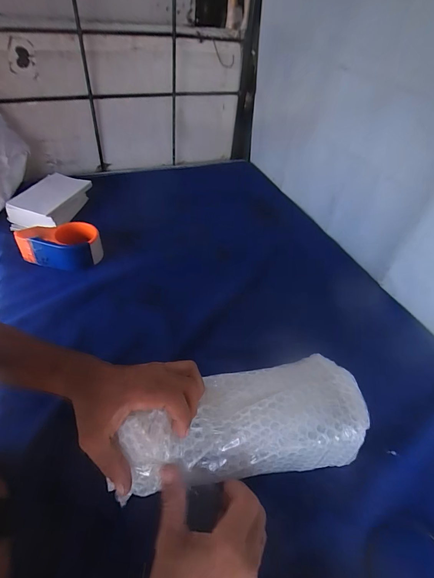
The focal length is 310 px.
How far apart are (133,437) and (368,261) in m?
0.557

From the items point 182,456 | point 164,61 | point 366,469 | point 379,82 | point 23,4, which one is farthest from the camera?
point 164,61

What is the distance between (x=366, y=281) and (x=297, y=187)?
34.8 cm

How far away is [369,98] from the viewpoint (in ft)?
1.849

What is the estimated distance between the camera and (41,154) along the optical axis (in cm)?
74.3

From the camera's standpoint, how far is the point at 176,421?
27.4cm

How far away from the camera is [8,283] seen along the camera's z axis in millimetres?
543

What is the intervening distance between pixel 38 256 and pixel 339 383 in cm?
54.8

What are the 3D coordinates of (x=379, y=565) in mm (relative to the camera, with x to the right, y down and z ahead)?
(167, 285, 315)

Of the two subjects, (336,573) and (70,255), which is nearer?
(336,573)

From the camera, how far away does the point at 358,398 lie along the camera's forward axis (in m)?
0.344

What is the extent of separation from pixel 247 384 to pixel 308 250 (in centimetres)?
44.6

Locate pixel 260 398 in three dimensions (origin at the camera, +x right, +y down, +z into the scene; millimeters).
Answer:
(47, 118, 328)

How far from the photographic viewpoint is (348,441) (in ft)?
1.059

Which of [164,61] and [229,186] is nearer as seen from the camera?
[164,61]

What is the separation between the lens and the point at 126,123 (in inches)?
31.05

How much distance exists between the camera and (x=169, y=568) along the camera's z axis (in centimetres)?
24.3

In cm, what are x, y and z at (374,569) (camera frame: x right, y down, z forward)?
(16.1, 28.7, 31.2)

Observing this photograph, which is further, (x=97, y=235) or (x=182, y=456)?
(x=97, y=235)

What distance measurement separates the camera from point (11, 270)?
559 mm

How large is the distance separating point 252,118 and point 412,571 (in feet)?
3.341

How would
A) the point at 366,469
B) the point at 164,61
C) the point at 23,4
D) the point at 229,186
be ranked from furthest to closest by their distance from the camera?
the point at 229,186
the point at 164,61
the point at 23,4
the point at 366,469

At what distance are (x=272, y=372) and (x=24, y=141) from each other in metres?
0.735
